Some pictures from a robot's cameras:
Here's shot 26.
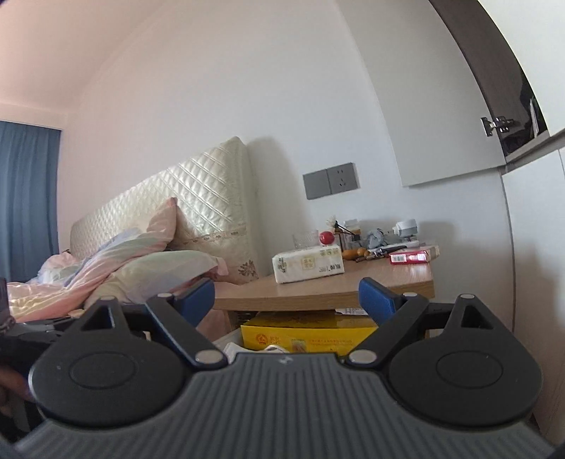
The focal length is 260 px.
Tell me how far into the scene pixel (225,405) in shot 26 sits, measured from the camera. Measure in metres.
0.041 metres

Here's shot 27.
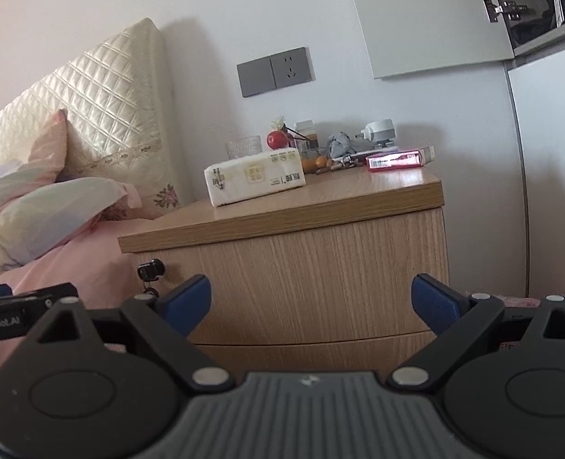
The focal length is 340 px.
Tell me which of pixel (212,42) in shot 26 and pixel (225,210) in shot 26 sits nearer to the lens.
pixel (225,210) in shot 26

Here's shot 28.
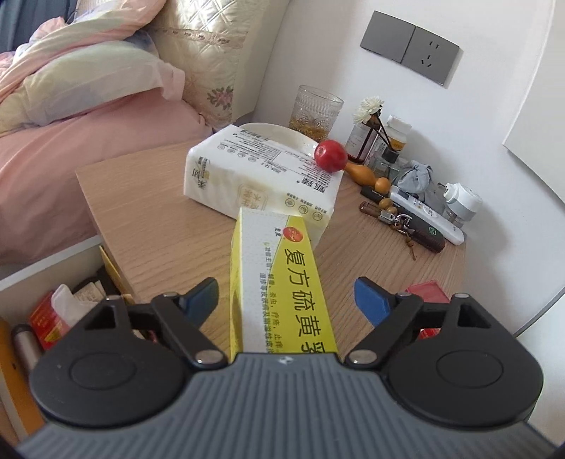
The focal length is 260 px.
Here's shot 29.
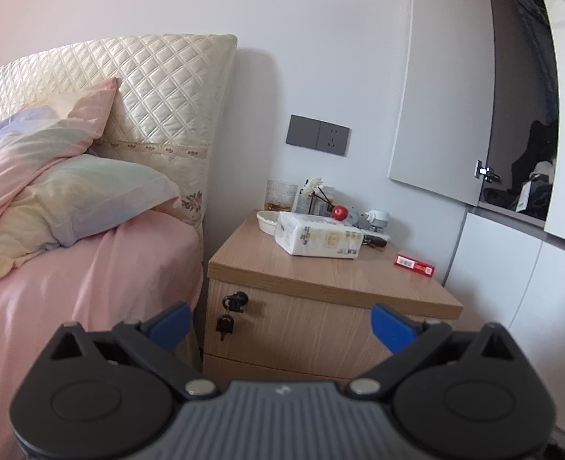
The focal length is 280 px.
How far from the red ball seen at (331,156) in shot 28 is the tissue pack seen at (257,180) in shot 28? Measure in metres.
0.073 metres

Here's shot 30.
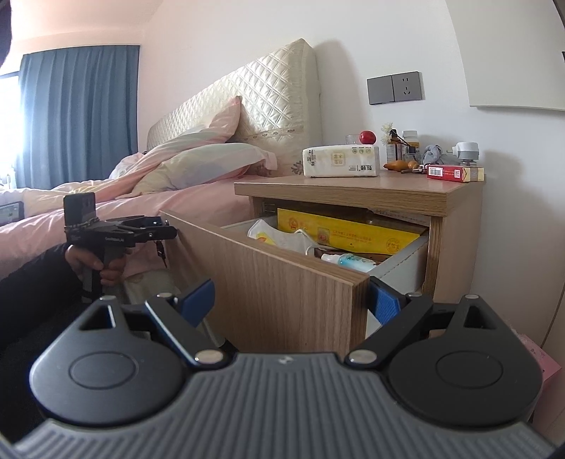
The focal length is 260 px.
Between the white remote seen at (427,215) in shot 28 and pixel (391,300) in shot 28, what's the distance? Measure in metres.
0.304 metres

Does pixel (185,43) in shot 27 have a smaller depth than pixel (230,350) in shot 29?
nope

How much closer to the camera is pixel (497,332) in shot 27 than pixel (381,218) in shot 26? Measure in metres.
0.688 metres

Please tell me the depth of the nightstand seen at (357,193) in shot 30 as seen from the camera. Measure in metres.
0.302 metres

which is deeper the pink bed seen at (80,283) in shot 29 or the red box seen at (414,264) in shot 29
the red box

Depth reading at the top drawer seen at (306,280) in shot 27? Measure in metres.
0.368 metres

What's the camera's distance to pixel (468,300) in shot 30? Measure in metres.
0.075 metres

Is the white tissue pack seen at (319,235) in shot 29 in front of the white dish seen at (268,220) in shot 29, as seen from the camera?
yep

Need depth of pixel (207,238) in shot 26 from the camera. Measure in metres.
0.865 metres

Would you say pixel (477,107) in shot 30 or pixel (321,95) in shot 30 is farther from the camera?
pixel (321,95) in shot 30

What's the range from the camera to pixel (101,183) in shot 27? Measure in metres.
0.590 metres

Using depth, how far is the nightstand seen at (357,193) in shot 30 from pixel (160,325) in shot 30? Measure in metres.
0.270 metres

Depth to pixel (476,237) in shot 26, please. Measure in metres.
0.629 metres

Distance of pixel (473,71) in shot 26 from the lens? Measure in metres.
0.570 metres

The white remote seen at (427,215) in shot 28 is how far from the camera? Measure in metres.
0.348 metres

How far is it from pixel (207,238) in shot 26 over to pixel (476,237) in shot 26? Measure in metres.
0.864 metres

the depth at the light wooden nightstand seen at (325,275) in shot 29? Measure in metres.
0.402 metres

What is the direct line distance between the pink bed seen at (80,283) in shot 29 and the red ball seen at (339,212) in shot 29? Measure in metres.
0.443 metres

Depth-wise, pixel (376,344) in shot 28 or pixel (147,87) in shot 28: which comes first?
pixel (376,344) in shot 28

